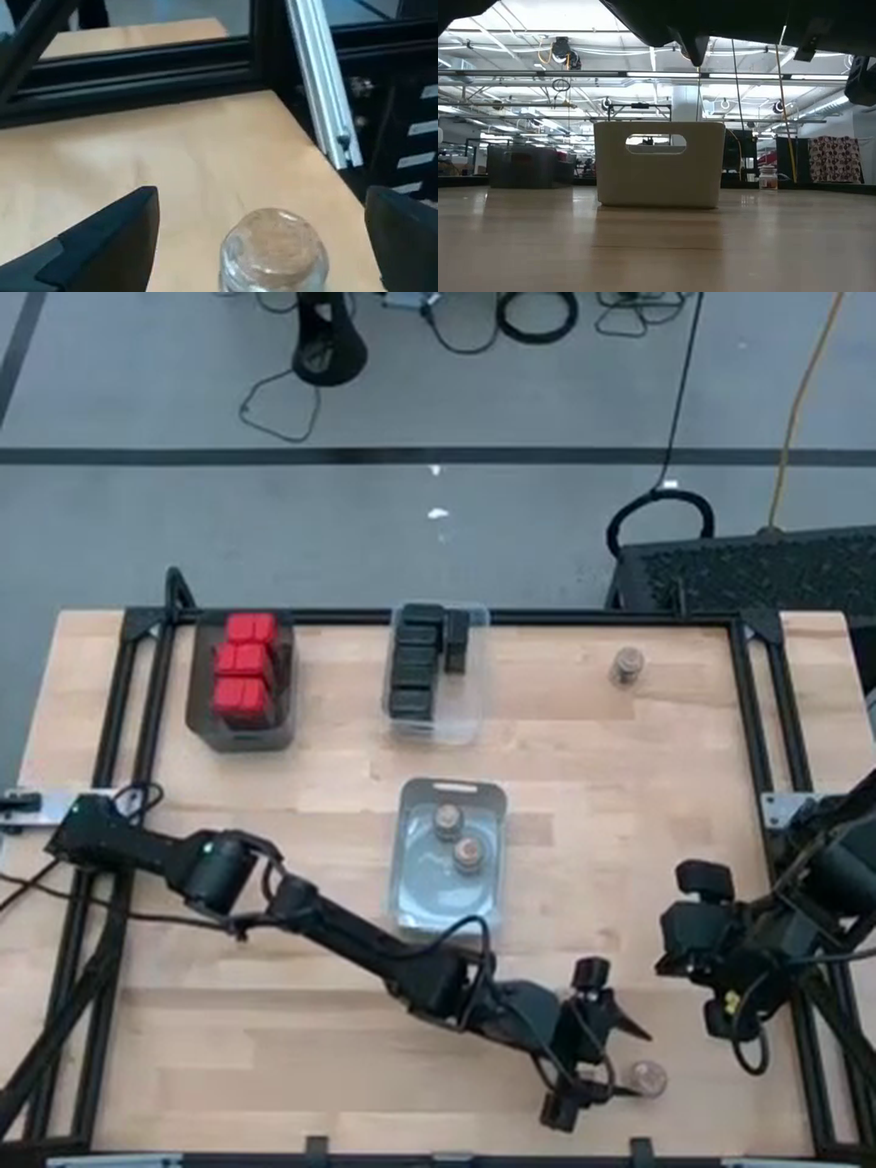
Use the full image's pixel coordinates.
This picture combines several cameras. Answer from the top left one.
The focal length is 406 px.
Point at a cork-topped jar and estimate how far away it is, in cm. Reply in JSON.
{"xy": [272, 285], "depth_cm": 13.2}
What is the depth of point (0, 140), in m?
0.286
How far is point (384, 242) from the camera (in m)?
0.095
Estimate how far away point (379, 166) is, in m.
0.423
